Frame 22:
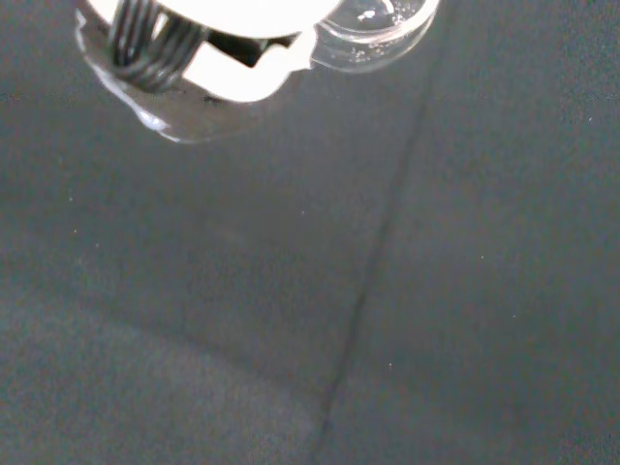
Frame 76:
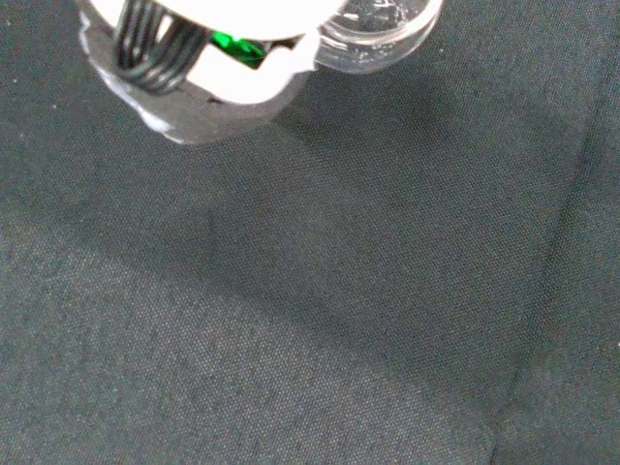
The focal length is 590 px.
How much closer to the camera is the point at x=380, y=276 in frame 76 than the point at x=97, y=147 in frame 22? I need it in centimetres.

13.6 centimetres.

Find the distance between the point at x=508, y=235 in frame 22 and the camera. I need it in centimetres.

About 35.9 centimetres.

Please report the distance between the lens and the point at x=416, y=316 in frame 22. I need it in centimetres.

About 32.8 centimetres.

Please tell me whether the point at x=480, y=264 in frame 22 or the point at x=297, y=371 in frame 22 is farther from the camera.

The point at x=480, y=264 in frame 22.

